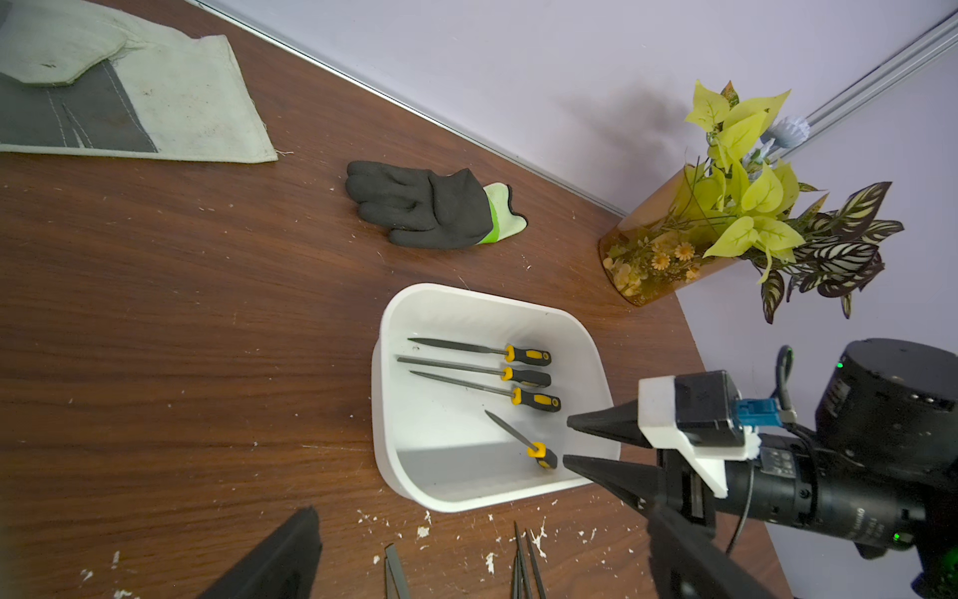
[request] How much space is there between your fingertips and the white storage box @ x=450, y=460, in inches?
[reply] 8.5
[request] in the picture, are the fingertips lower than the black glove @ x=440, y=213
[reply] yes
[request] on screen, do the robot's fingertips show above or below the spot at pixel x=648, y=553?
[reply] above
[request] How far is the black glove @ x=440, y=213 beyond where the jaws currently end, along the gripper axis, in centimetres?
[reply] 33.8
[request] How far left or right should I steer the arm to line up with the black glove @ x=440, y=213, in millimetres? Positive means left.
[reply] 45
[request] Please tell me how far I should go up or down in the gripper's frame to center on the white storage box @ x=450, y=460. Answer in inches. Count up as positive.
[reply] -5.8
